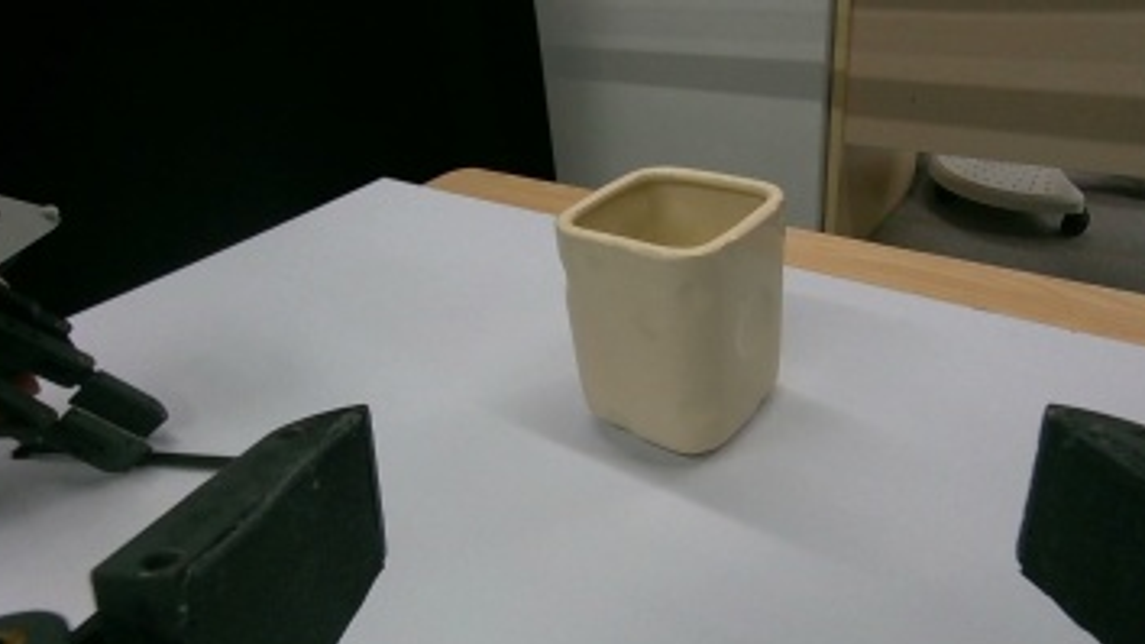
1. How wide is the cream ceramic cup where the fingers would close on it?
9.4 centimeters.
